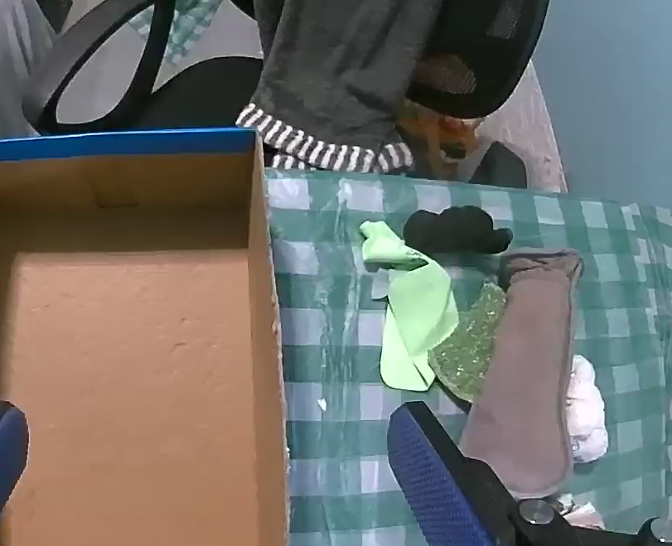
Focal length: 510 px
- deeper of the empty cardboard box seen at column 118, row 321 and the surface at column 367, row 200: the surface at column 367, row 200
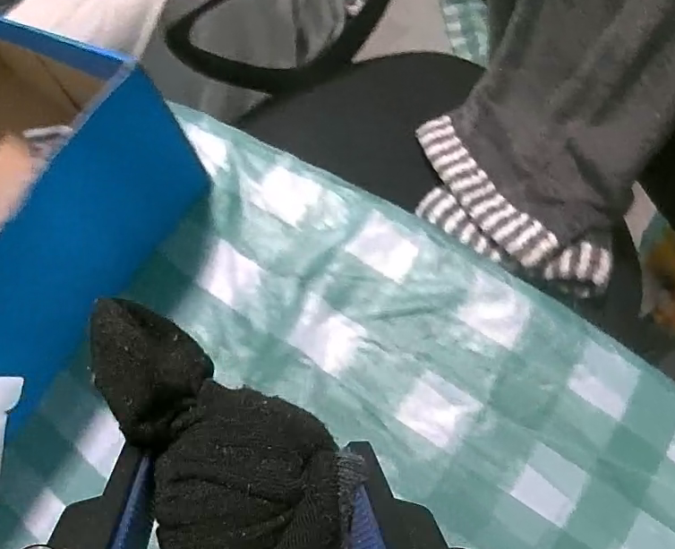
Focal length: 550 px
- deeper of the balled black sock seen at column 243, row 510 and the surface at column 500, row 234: the surface at column 500, row 234
